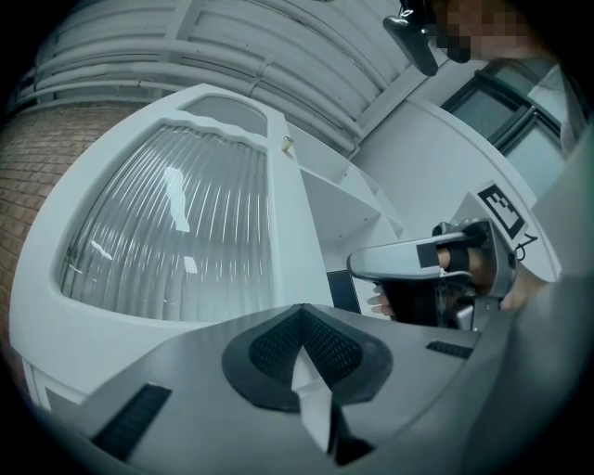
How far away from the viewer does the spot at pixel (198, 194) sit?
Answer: 13.3 cm, roughly.
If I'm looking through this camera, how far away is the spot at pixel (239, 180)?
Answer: It's 16.0 cm away.
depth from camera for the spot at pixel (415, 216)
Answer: 81.9 cm from the camera.
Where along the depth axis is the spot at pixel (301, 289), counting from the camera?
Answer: It's about 12.8 cm away.
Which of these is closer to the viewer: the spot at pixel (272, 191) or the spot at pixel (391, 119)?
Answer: The spot at pixel (272, 191) is closest.
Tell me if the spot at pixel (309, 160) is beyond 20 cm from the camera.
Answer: Yes.
